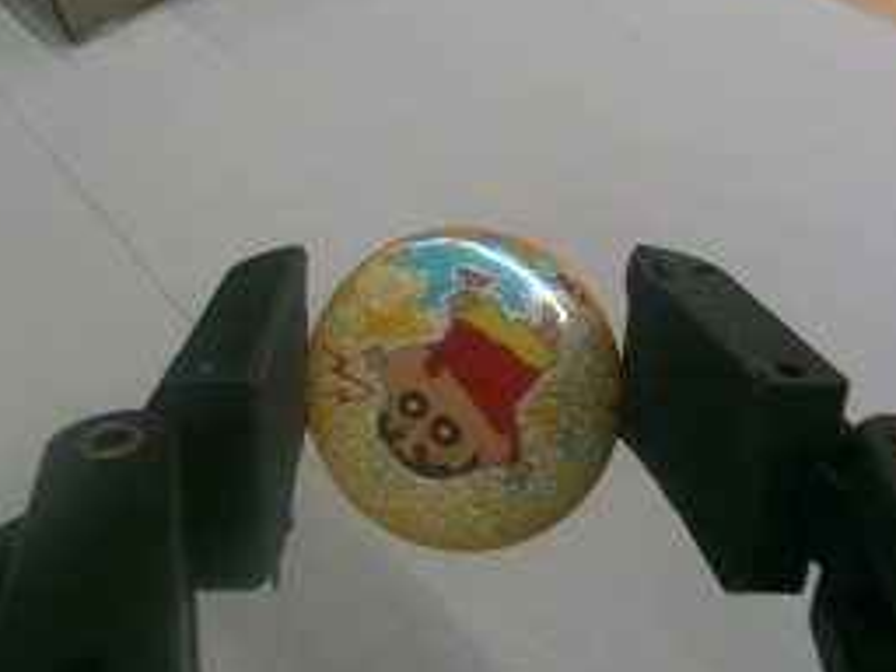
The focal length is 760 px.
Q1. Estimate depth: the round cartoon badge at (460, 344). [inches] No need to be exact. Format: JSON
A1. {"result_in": 3}

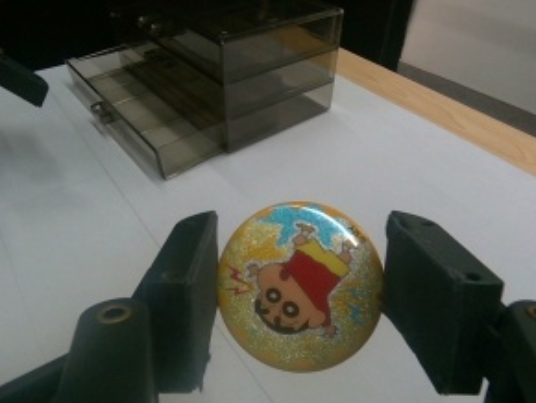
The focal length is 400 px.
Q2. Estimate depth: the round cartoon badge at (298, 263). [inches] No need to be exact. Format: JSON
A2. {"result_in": 3}

